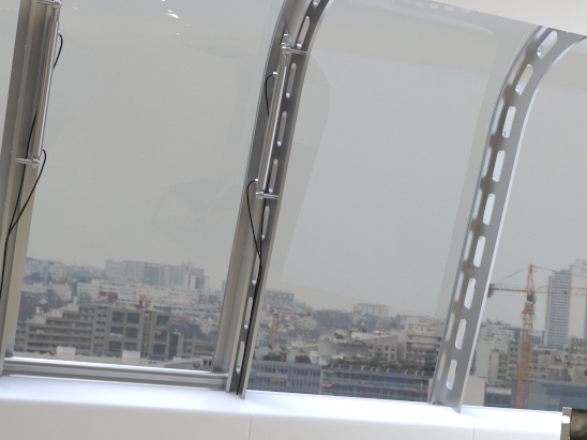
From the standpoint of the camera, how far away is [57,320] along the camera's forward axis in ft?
19.1

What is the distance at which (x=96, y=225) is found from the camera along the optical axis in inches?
227

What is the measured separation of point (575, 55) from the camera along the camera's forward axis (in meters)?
6.22

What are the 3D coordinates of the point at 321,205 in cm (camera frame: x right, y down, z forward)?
(18, -10, 616)

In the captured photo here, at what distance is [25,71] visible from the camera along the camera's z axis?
5177 millimetres

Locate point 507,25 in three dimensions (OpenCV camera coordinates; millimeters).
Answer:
(1335, -1216, 5943)

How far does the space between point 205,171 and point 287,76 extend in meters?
0.78

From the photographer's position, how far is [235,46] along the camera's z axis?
5.77 metres

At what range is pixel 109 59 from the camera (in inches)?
221

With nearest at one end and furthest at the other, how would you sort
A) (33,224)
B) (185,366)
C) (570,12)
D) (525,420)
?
(570,12) < (33,224) < (185,366) < (525,420)

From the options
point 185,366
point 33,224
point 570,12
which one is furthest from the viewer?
point 185,366

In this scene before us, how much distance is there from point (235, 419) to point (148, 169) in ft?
5.24

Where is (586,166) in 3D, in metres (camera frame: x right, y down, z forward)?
(2.07, -0.38, 6.66)

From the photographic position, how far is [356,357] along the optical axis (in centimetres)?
645

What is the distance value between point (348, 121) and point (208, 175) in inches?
38.1

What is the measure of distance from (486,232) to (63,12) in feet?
9.94

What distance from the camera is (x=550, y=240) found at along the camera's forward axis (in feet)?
22.0

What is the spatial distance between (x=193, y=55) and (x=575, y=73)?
2558mm

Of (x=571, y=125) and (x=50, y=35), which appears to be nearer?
(x=50, y=35)

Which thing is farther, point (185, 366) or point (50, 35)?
point (185, 366)

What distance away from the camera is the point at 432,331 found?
658cm

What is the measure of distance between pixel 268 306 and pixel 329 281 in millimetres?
442
